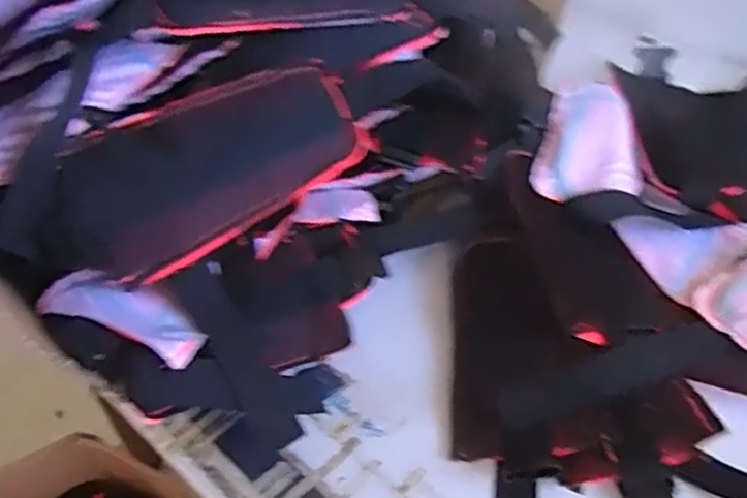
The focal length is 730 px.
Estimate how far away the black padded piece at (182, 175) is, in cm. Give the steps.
Edges: (42, 246), (350, 107)
True span ≈ 28.2 cm
Apparent span = sqrt((350 - 42)^2 + (246 - 107)^2) = 338 px
Depth = focal length * true span / apparent span = 730 * 28.2 / 338 = 60.9 cm
